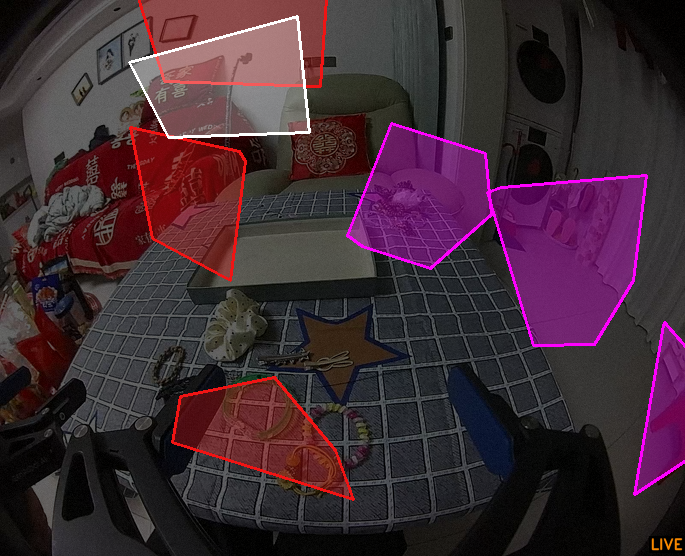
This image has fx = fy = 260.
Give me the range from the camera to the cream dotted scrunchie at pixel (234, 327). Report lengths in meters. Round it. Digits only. 0.3
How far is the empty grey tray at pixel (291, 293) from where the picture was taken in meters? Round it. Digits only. 0.4
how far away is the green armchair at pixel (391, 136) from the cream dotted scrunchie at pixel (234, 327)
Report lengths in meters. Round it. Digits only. 1.3
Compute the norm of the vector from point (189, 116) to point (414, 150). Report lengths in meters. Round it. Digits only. 1.5
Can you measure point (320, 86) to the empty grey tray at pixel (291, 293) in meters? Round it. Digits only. 1.4
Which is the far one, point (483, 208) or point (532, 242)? point (532, 242)
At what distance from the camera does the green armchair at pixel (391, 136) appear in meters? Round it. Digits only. 1.2
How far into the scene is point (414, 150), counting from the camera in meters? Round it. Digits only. 1.3
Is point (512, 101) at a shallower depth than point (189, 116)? yes
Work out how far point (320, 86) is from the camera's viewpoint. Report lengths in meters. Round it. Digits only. 1.2
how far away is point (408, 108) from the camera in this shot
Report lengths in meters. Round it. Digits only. 1.2
